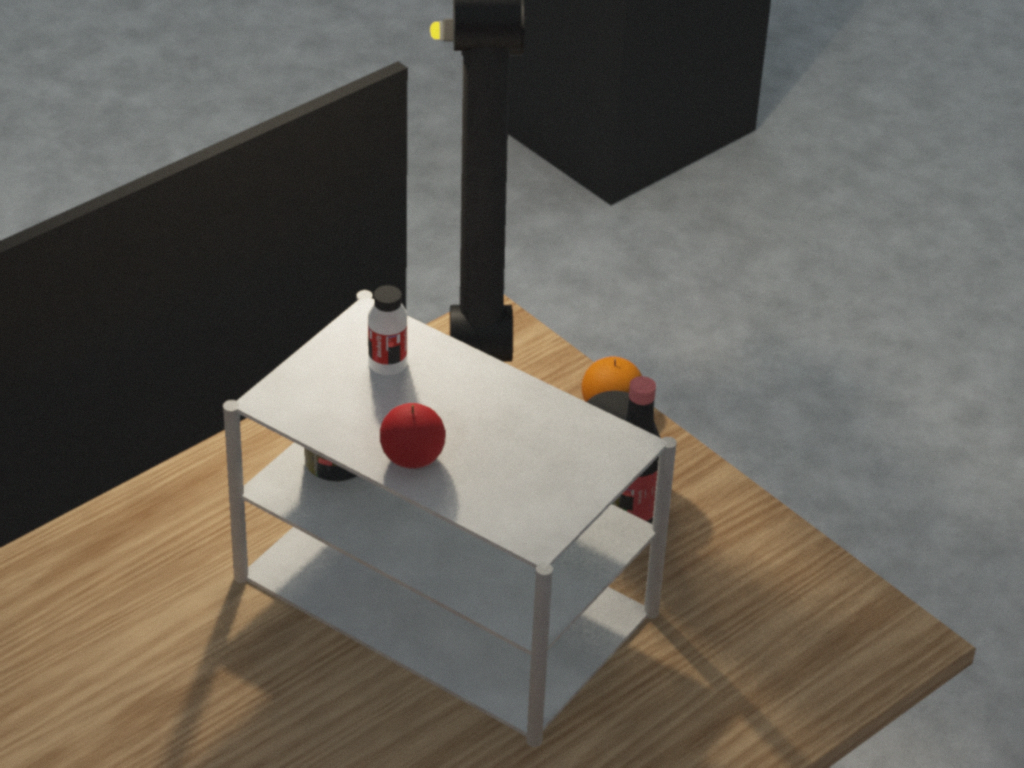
From this vantage point, how far off is the bottle at 387,332? Give it in m.
2.68 metres

The surface at 603,342 is how far from the camera? Give it in m.
4.14 metres

Depth to the surface at 375,563, please. Give it in m.
2.68 metres

i need the depth for the surface at 63,355
Give it in m.
3.07 metres

Quick one: the surface at 147,263 nearer the lens than the surface at 6,720?
no

In this picture, how far from the camera is the surface at 485,651? Give it in m.
2.76 metres

